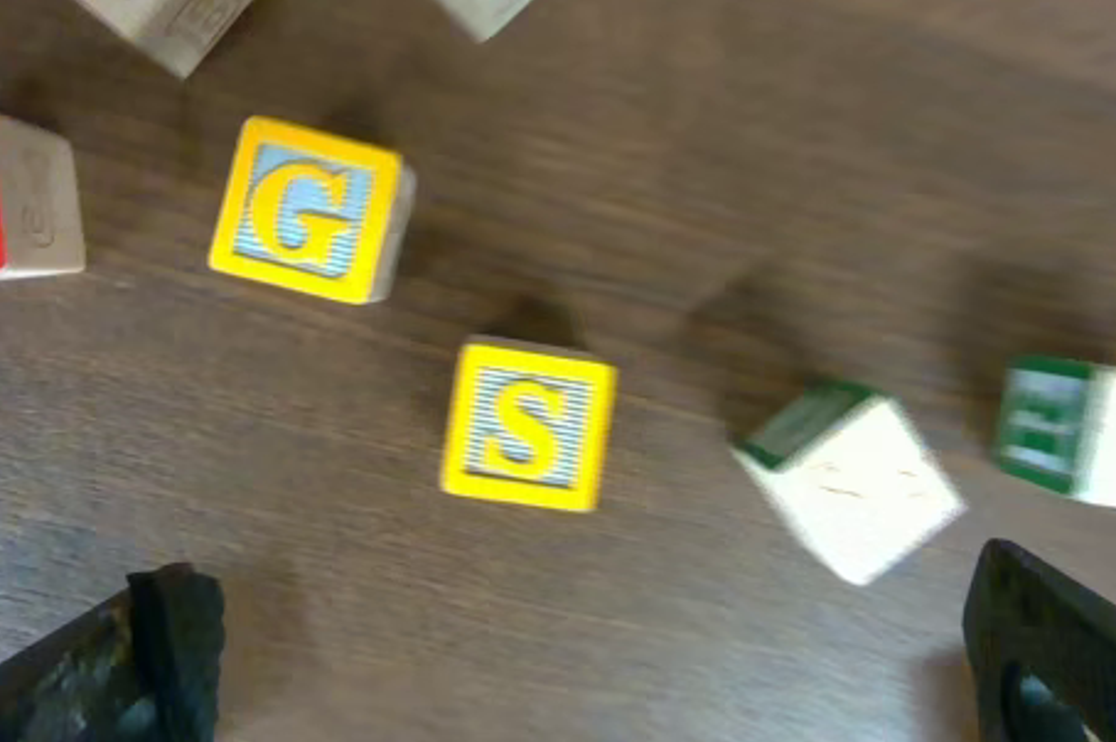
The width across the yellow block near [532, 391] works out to 32mm.
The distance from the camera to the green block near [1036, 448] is 190mm.
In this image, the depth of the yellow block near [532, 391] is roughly 161mm.
